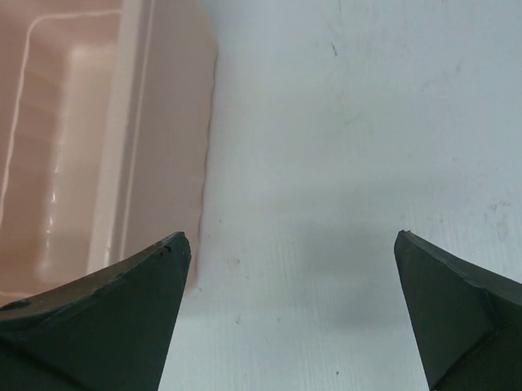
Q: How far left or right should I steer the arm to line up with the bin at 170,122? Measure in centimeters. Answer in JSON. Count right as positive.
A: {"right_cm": -8.1}
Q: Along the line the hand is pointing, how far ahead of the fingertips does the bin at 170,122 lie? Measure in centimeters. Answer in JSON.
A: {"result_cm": 10.4}
